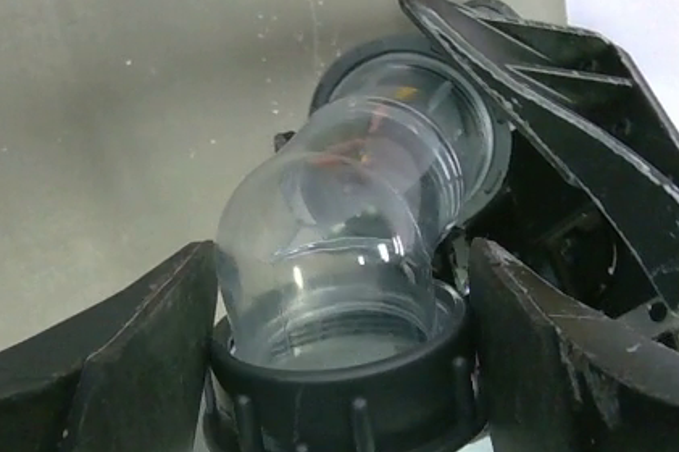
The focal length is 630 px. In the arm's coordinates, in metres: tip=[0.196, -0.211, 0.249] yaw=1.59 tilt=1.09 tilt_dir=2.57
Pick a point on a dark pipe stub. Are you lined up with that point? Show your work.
Dark pipe stub: pixel (373, 423)
Spot straight below the gripper: (341, 256)
Offset right in the picture: about -0.022 m (measured in the arm's xy plane; from this camera angle, the point appears right of the landing spot)
Offset up in the picture: about -0.025 m
Picture right, in the arm's axes = (cos(yaw), sin(yaw)) = (cos(1.59), sin(1.59)) = (-0.019, 1.000)
Picture up, in the arm's axes = (-sin(yaw), cos(yaw)) = (-1.000, -0.019)
Move = offset right * picture right + offset up * picture up = -0.022 * (-0.019, 1.000) + (-0.025) * (-1.000, -0.019) = (0.025, -0.022) m
Goal = tip + move = (0.196, -0.211) + (0.025, -0.022) = (0.221, -0.233) m
Distance to move = sqrt(0.025^2 + (-0.022)^2) = 0.033 m
Lined up (within 0.02 m)? 0.033 >= 0.02, so no
